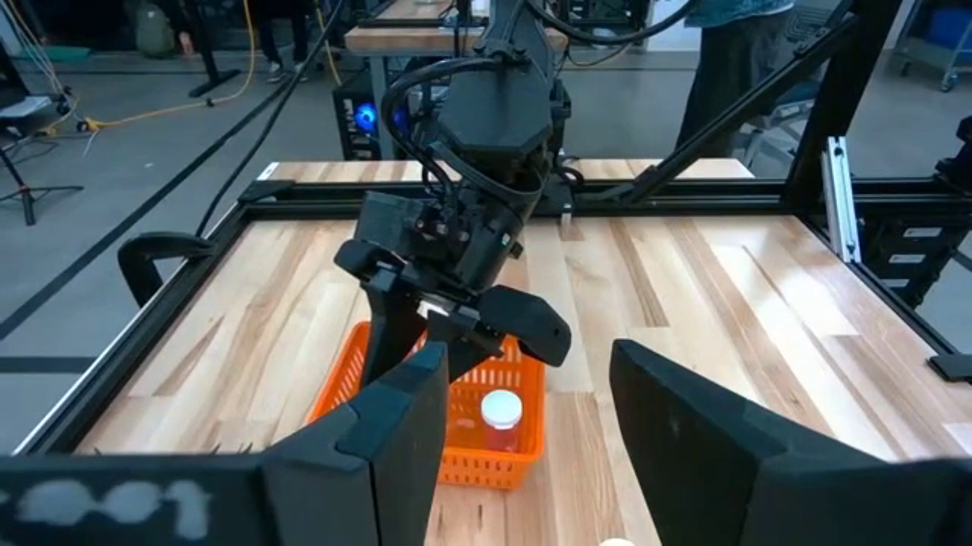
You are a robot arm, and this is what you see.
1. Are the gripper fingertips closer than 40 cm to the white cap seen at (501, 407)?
Yes.
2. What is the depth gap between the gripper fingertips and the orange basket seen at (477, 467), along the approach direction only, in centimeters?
~15.9 cm.
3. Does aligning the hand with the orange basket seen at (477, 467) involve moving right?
No.
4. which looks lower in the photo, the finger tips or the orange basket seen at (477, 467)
The orange basket seen at (477, 467).
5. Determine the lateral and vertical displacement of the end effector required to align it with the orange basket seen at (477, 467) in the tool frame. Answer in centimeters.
Left 1.8 cm, then down 16.8 cm.
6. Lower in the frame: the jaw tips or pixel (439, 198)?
The jaw tips.
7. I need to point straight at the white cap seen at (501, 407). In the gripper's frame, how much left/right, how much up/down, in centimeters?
Left 0.3 cm, then down 13.3 cm.
